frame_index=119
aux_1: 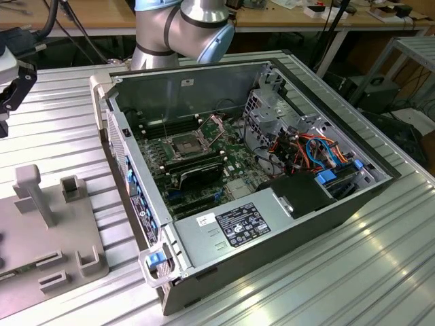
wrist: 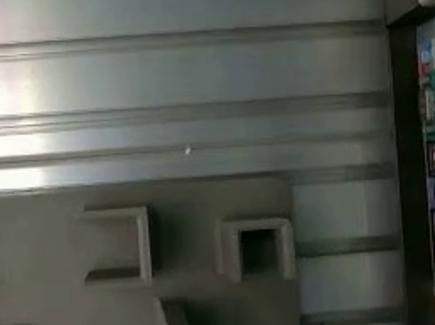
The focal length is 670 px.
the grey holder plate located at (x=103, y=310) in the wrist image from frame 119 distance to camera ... 13.7 inches
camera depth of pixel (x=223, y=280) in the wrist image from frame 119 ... 14.1 inches
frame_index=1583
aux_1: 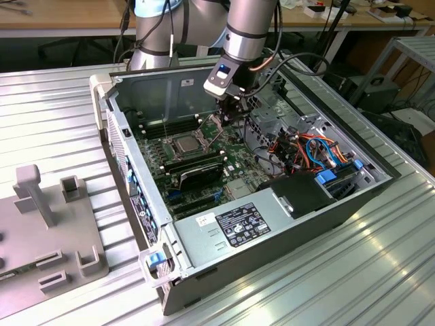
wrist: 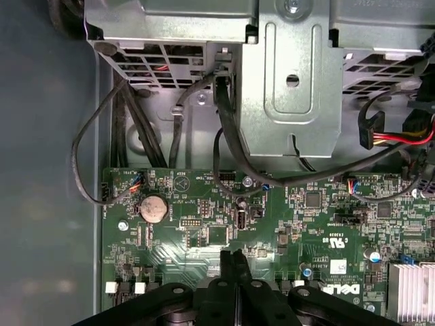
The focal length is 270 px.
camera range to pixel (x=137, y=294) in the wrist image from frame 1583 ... 7.8 inches
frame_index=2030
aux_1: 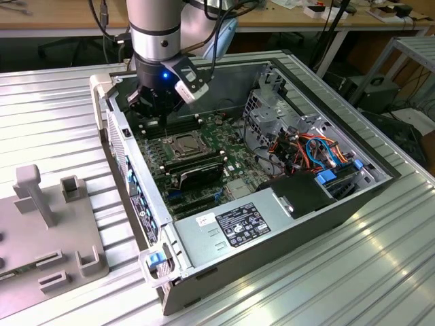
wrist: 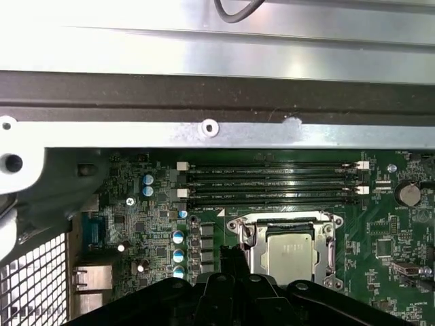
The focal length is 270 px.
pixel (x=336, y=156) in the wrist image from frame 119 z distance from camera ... 14.7 inches
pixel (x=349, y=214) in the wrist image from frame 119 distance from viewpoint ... 14.7 inches
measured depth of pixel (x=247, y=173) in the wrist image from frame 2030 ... 9.0 inches
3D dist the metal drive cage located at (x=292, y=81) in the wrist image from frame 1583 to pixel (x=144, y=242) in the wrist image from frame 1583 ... 6.2 inches
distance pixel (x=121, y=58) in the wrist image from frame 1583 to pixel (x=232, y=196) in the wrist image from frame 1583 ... 4.9 inches
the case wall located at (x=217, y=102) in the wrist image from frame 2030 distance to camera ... 2.8 inches
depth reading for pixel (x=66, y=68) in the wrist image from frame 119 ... 14.0 inches
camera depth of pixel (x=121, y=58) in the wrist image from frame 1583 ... 6.0 inches
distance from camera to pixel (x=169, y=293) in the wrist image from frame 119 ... 13.9 inches
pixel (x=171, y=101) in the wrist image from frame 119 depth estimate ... 14.2 inches
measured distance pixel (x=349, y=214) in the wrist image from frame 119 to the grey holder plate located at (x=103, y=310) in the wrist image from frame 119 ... 5.6 inches
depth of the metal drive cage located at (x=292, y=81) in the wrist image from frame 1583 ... 5.1 inches
